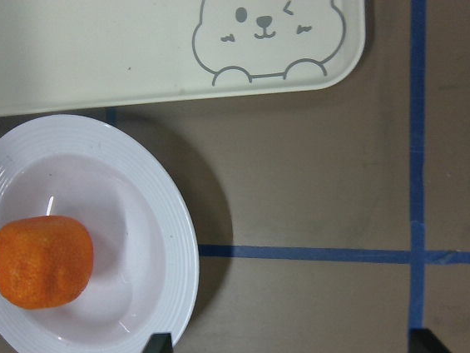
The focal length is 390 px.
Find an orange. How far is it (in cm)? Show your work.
Location: (42, 253)
Opposite edges: (42, 216), (42, 307)
Apparent span = 307 - 216 = 91 px
Real span ≈ 7.0 cm
Depth = focal length * real span / apparent span = 390 * 7.0 / 91 = 30.0 cm
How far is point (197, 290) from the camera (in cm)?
33.0
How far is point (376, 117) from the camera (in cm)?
27.7
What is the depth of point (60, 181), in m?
0.328
